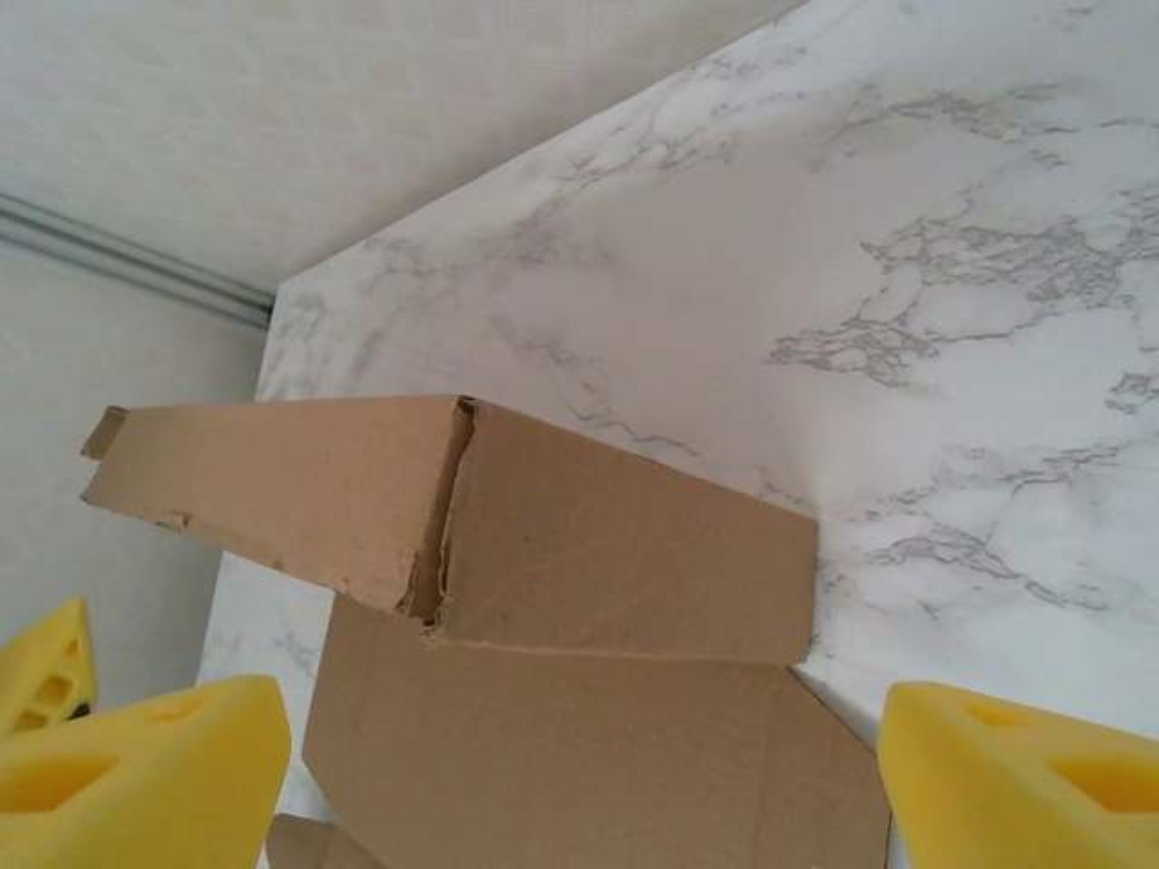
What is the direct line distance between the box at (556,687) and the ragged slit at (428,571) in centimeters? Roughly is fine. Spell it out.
twenty centimetres

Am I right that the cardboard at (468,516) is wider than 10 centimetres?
no

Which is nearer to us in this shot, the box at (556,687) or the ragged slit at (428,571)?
the ragged slit

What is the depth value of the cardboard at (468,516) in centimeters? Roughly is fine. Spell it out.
fifteen centimetres

